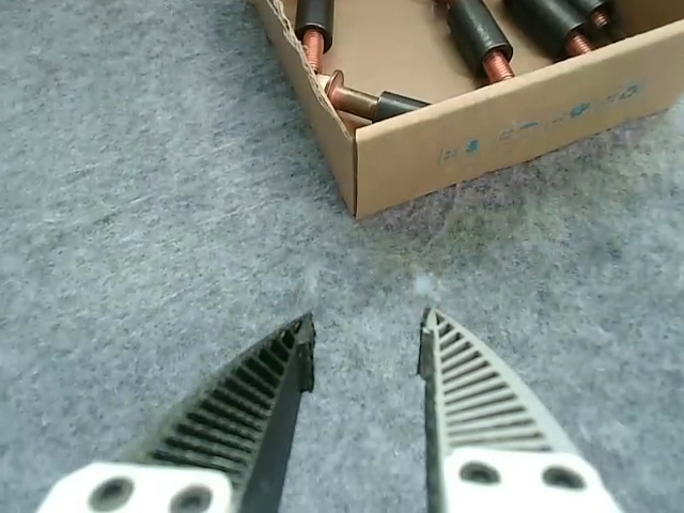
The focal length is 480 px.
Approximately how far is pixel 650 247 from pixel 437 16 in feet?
0.47

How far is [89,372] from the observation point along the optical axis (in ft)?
0.56

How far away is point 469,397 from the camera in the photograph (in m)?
0.09

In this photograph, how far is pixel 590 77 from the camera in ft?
0.53

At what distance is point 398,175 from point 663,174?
113 millimetres

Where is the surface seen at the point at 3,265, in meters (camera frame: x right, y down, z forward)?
(-0.134, 0.004, 0.191)

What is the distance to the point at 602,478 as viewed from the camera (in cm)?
15.1

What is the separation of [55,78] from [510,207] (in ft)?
0.72

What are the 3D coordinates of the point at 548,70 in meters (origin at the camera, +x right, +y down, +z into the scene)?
(0.066, -0.059, 0.154)

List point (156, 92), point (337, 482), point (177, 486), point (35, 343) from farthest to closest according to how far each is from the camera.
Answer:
1. point (156, 92)
2. point (35, 343)
3. point (337, 482)
4. point (177, 486)

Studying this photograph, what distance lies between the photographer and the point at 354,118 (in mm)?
212

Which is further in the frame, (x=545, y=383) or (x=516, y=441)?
(x=545, y=383)

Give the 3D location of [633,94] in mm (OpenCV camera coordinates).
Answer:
(111, -62, 185)

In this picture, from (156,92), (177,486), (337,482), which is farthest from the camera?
(156,92)

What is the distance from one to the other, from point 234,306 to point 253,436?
0.10 metres

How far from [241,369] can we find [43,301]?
0.392 feet

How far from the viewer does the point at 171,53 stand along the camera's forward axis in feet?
0.77

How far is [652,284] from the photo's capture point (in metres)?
0.18

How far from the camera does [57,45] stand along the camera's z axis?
0.793 ft

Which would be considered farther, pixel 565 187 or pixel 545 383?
pixel 565 187

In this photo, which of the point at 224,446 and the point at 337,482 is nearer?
the point at 224,446

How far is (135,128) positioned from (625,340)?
0.21 m

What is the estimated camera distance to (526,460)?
0.08m
